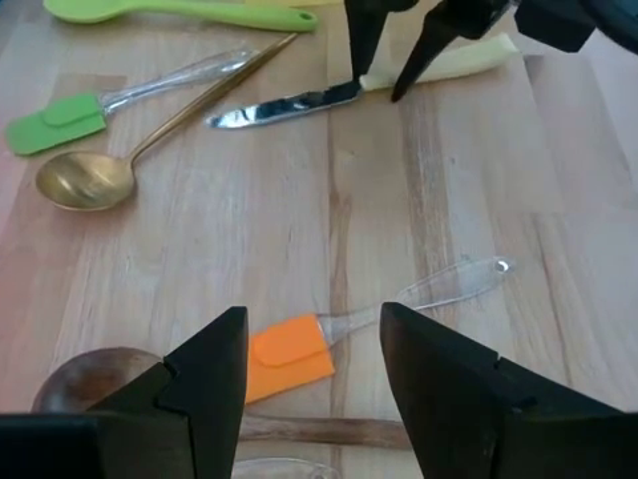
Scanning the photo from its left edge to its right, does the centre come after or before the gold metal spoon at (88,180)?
After

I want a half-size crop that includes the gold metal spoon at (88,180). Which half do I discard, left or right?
Right

